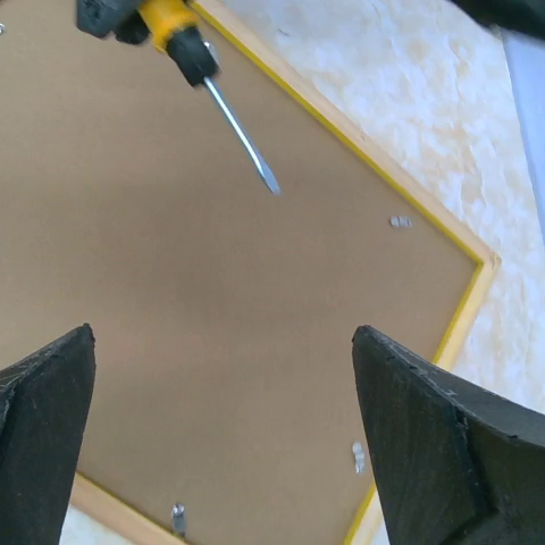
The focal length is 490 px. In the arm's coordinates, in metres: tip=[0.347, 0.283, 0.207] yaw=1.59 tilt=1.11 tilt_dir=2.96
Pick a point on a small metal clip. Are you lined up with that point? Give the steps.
Small metal clip: at (175, 511)
Where the gripper would land if lowered straight down: (122, 361)
Gap right in the picture ≈ 0.038 m
Gap up in the picture ≈ -0.095 m
Picture right, in the arm's axes = (cos(yaw), sin(yaw)) = (cos(1.59), sin(1.59)) = (-0.019, 1.000)
Picture up, in the arm's axes = (-sin(yaw), cos(yaw)) = (-1.000, -0.019)
Move = gap right · picture right + gap up · picture up = 0.038 · (-0.019, 1.000) + (-0.095) · (-1.000, -0.019) = (0.094, 0.040) m
Target = tip + move = (0.347, 0.283) + (0.094, 0.040) = (0.441, 0.323) m
Distance to move = √(0.094² + 0.040²) = 0.102 m
Lined up (within 0.02 m)? 0.102 ≥ 0.02, so no
